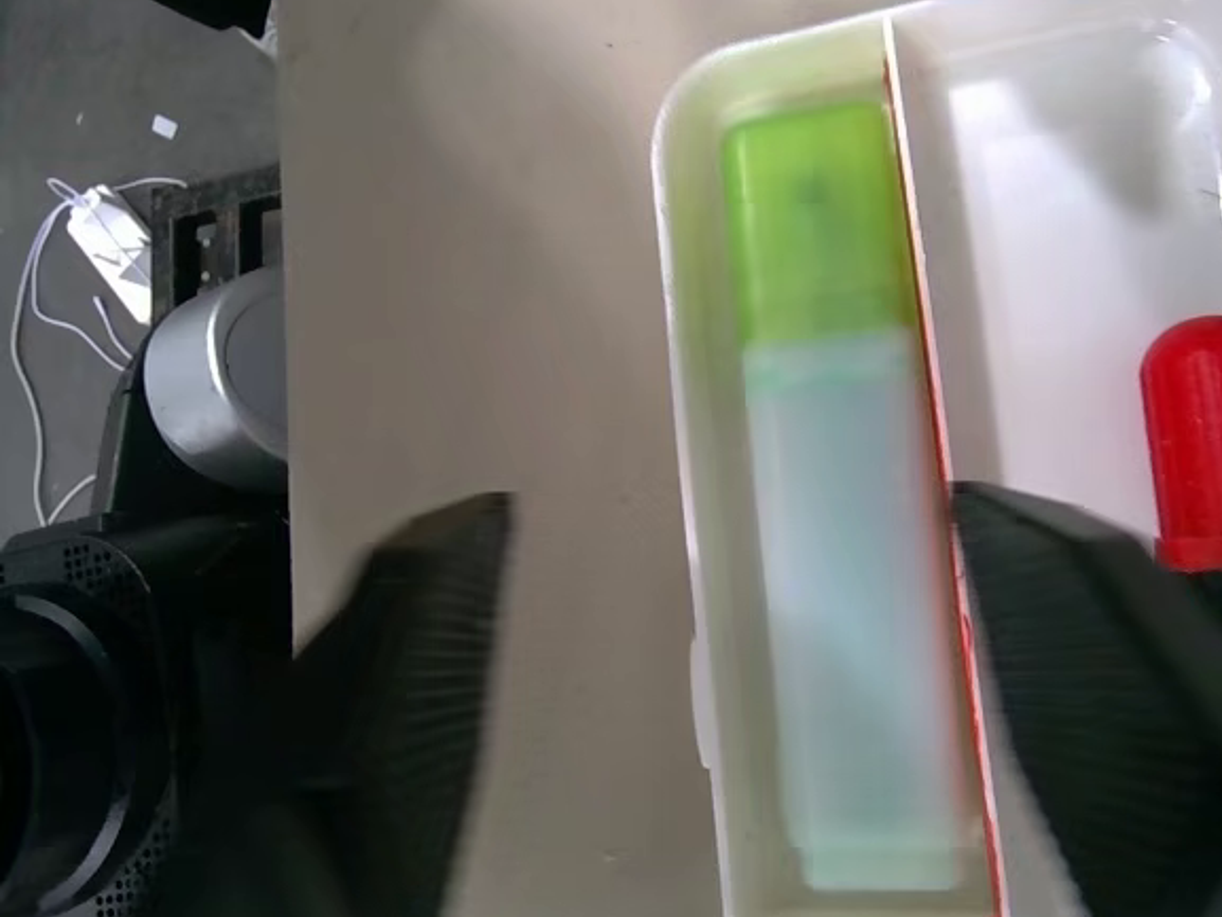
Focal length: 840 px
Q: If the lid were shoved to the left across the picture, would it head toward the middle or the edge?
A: the middle
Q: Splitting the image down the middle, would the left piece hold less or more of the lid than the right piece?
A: less
